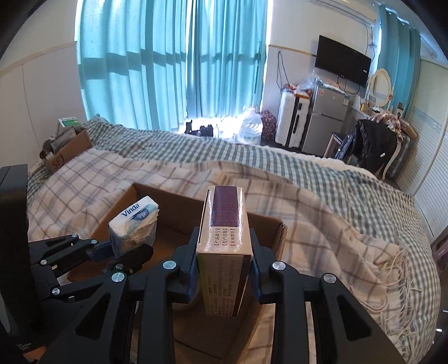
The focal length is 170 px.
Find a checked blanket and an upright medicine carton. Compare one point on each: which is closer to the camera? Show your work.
Checked blanket: at (322, 207), depth ≈ 27.8 cm
Upright medicine carton: at (224, 252), depth ≈ 8.0 cm
Compare the depths: 8.0 < 27.8
Closer to the camera: upright medicine carton
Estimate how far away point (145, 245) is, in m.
0.14
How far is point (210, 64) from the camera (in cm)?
179.3
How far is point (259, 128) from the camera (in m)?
1.59
